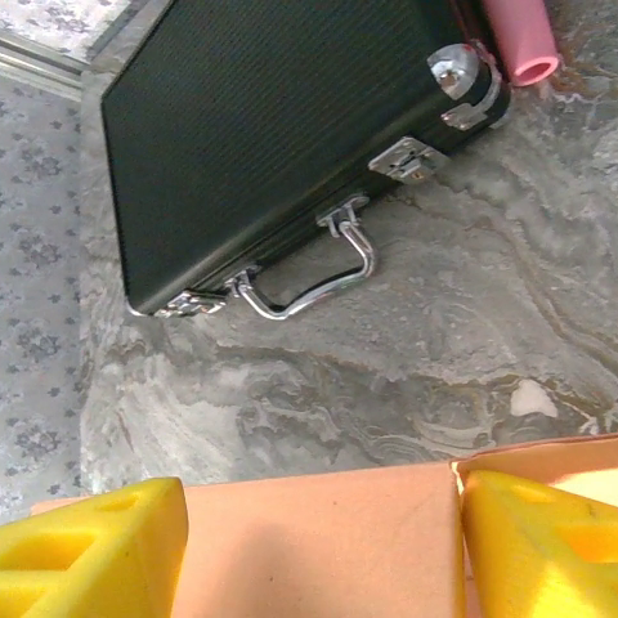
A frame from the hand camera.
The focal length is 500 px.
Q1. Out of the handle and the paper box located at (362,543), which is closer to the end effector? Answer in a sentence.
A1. The hand is nearer to either the handle or the paper box, and that one is the paper box.

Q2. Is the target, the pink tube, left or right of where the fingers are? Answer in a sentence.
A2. To center on the pink tube, the arm must translate right.

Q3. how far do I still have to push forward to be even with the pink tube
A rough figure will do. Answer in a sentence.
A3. The forward distance from the fingertips along the approach axis to the pink tube is 19cm.

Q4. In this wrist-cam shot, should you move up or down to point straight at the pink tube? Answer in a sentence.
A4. Judging by the wrist camera, the tool tip reaches alignment with the pink tube by moving up.

